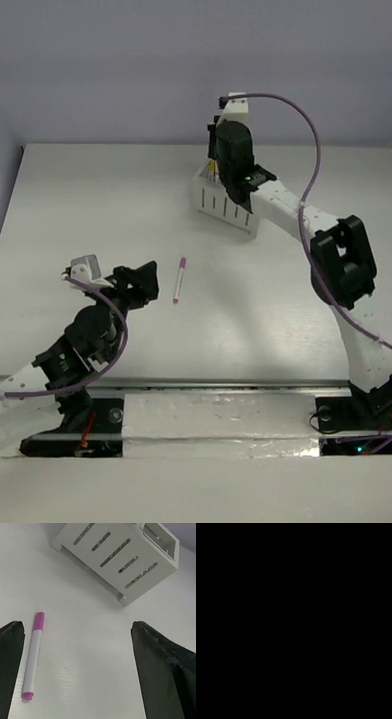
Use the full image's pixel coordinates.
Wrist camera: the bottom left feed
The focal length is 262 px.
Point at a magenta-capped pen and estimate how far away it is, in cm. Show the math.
Pixel: (33, 654)
Endpoints: (26, 700), (39, 612)
Size in pixels = √((39 − 26)² + (700 − 612)²) = 89 px
Real size ≈ 12.2 cm
Distance = focal length × real size / size in pixels = 262 × 12.2 / 89 = 35.9 cm
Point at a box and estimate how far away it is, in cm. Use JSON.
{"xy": [105, 550], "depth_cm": 44.9}
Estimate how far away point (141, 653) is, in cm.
12.5
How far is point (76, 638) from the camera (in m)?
0.402
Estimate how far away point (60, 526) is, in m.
0.525
